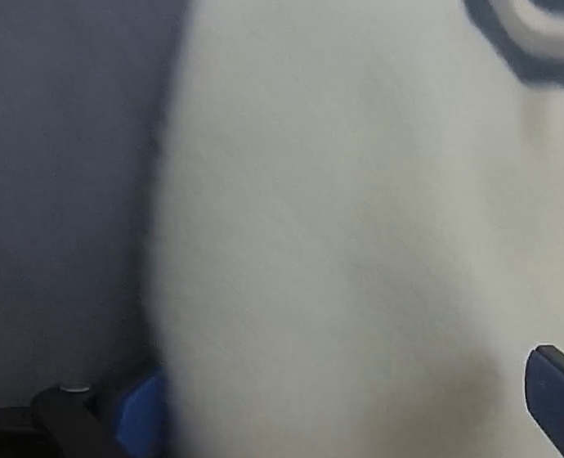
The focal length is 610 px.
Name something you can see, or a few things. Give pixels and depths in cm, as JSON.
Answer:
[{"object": "cream sweater", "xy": [404, 157], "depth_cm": 17.5}]

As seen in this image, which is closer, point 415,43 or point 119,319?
point 119,319

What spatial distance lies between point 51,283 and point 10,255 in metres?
0.011

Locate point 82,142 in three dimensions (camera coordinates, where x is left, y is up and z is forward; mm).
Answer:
(49, 20, 140)

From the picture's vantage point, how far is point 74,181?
137 millimetres

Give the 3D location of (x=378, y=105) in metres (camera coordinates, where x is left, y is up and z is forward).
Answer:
(-0.029, 0.037, 0.177)

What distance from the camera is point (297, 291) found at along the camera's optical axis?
146mm

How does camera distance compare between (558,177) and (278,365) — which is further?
(558,177)

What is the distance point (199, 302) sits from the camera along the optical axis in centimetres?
13.5

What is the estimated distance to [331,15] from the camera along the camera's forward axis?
0.177m

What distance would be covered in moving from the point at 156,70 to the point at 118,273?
2.18 inches

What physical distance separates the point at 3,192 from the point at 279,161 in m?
0.069

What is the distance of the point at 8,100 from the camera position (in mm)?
130

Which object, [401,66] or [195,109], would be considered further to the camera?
[401,66]

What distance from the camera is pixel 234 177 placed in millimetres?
147

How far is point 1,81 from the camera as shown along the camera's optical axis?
13.0 cm

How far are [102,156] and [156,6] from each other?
4.9 centimetres

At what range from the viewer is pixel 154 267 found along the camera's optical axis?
0.449 ft
